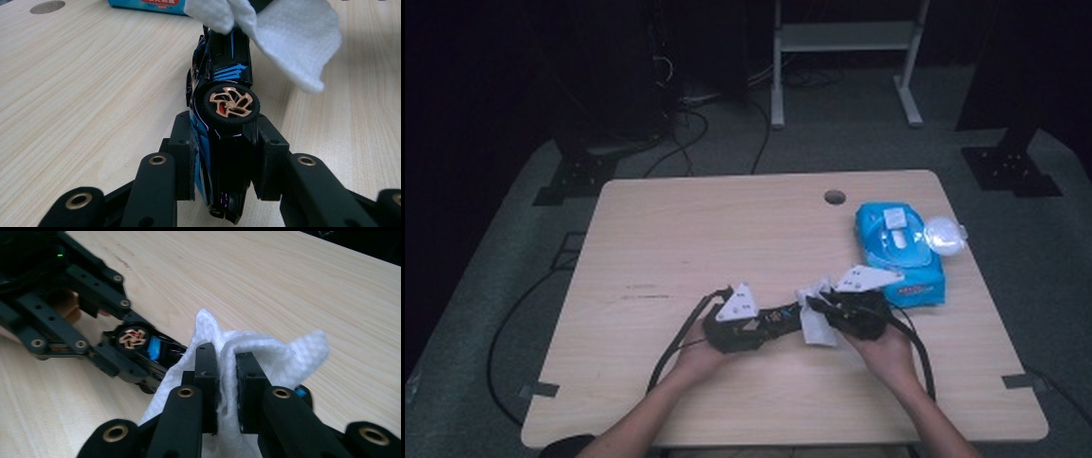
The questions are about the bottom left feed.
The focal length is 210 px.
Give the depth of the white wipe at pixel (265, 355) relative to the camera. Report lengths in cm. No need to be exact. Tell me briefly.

The depth of the white wipe at pixel (265, 355) is 9 centimetres.

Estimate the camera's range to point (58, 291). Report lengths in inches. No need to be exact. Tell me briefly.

The camera sees point (58, 291) at a depth of 6 inches.

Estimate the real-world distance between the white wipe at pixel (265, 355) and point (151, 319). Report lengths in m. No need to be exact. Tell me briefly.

As the crow flies, the white wipe at pixel (265, 355) to point (151, 319) is 0.18 metres.

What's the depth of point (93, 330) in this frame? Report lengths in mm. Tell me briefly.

The estimated depth of point (93, 330) from the camera is 229 millimetres.

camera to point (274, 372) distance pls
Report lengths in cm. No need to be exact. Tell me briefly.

The range from the camera to point (274, 372) is 10 centimetres.

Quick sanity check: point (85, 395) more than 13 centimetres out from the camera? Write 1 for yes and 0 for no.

1

